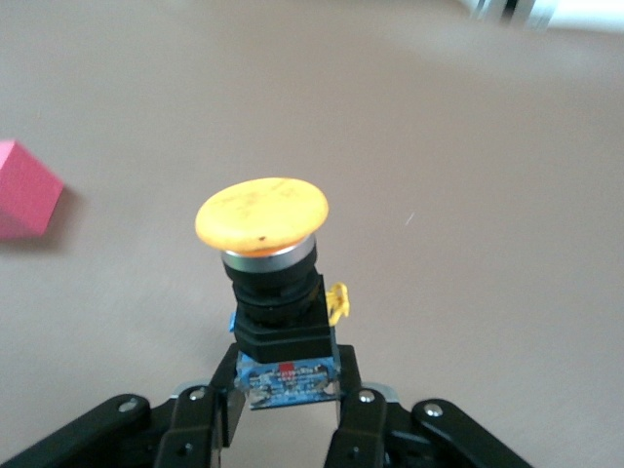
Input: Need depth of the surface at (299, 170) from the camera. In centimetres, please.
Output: Somewhere near 32.8 cm.
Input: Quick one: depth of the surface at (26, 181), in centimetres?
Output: Close to 31.6 cm.
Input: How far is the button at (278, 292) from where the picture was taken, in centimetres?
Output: 11.0 cm from the camera.
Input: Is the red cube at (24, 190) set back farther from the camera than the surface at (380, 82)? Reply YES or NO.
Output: NO
